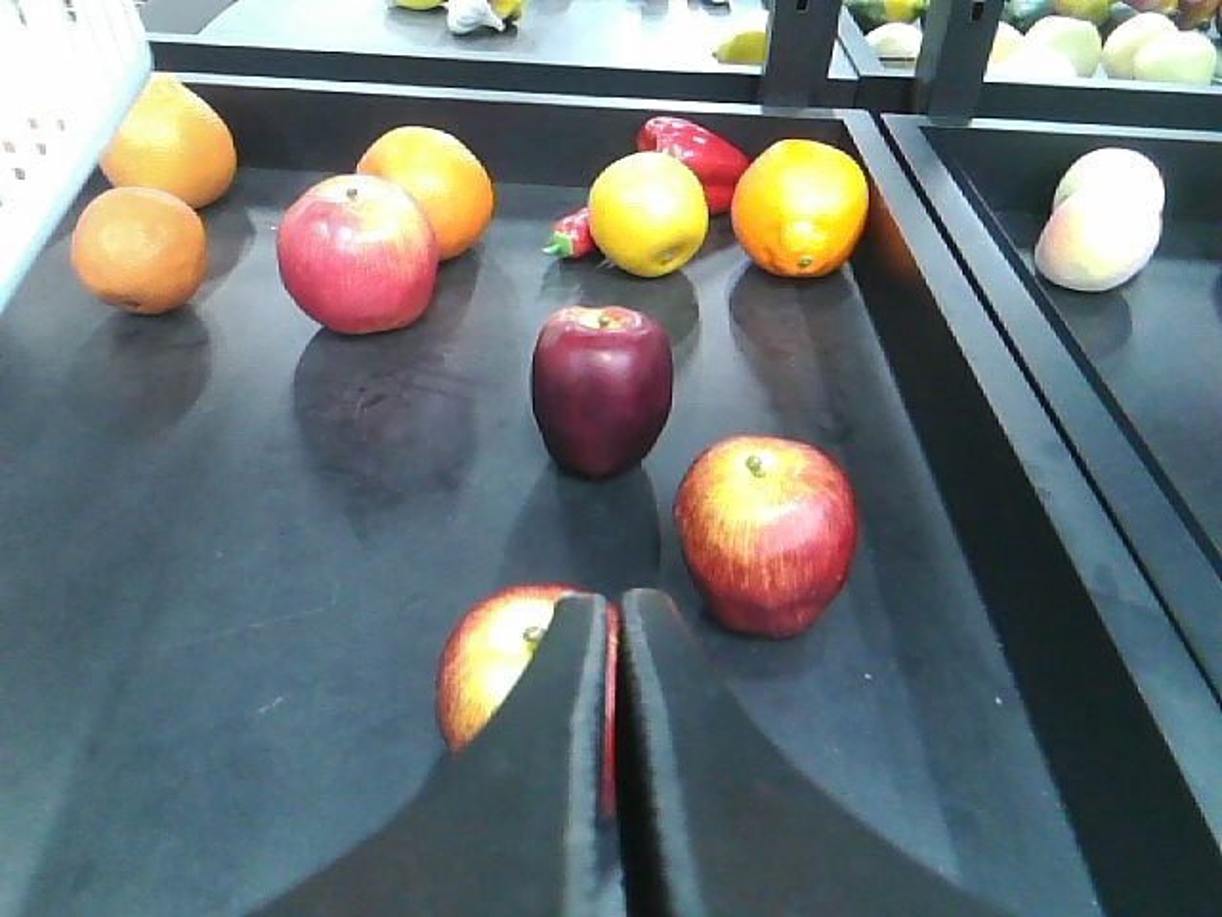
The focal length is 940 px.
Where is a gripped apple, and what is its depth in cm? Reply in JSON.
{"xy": [766, 507], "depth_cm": 37.1}
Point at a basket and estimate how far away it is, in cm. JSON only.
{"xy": [73, 56], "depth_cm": 45.0}
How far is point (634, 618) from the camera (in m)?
0.109
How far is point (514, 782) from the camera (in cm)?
7.5
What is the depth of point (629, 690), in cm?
9.8
